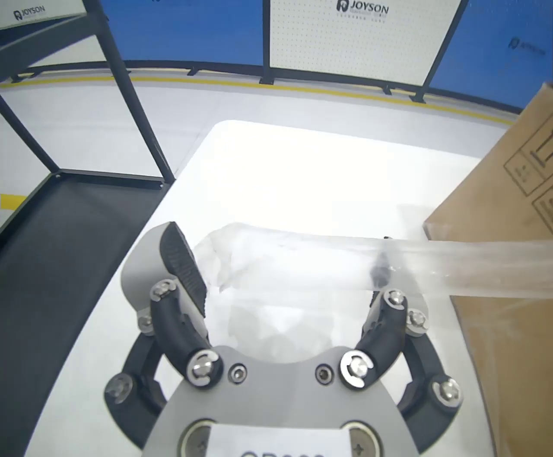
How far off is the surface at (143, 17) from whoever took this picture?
Estimated at 156.7 cm.
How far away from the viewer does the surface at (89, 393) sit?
Estimated at 13.9 cm.
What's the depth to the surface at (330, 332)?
Maybe 17.6 cm.
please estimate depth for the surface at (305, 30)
Approximately 161.5 cm.
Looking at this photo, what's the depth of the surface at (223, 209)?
The camera is 24.8 cm from the surface at (223, 209).
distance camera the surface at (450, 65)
I'd estimate 169.1 cm.
